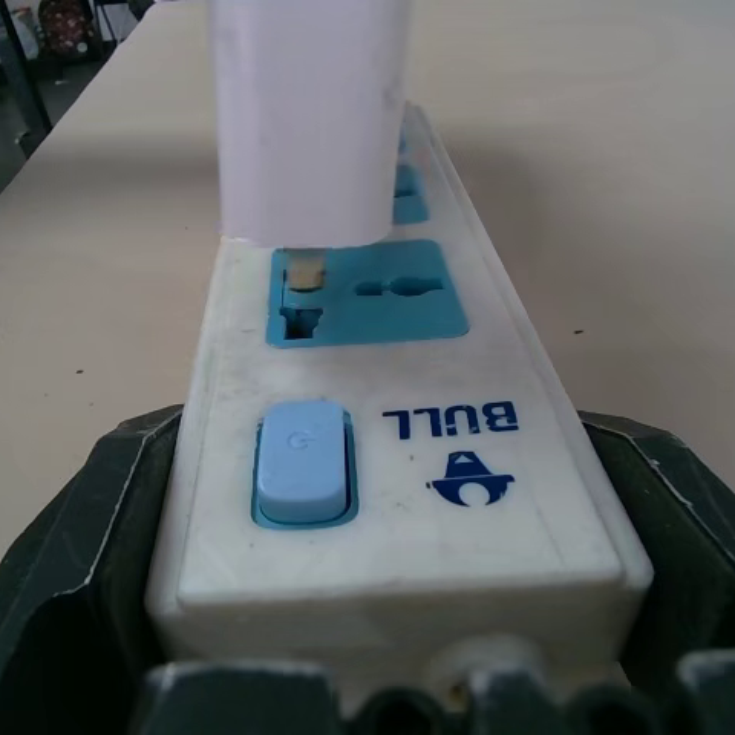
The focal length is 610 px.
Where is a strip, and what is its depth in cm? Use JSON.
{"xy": [369, 461], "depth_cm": 7.3}
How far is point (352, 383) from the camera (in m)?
0.082
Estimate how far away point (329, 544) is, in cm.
6.6
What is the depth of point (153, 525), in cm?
6.8
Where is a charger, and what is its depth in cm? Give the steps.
Location: (310, 114)
Edges: (216, 124), (401, 124)
Size in the image = 401 - 216 = 185 px
True size ≈ 2.1 cm
Depth = focal length · true size / size in the image = 610 · 2.1 / 185 = 6.9 cm
